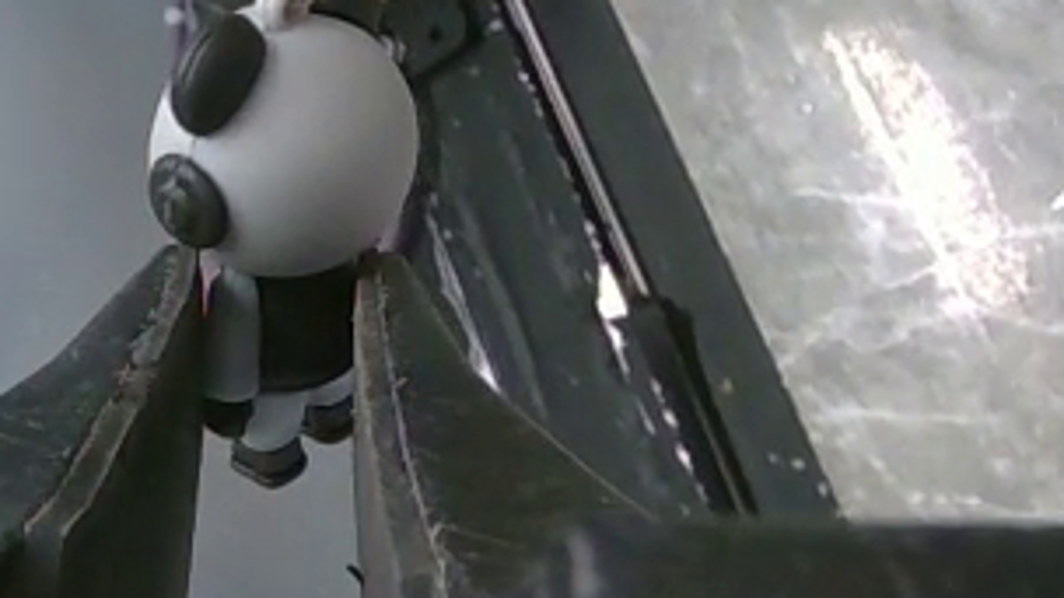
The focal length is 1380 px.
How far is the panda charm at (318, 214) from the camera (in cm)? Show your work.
Real span ≈ 2.2 cm
Endpoints: (191, 248), (411, 191)
Apparent span = sqrt((411 - 191)^2 + (248 - 191)^2) = 227 px
Depth = focal length * real span / apparent span = 1380 * 2.2 / 227 = 13.4 cm
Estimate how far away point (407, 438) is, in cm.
9.2
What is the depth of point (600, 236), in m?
0.506
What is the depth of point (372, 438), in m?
0.095
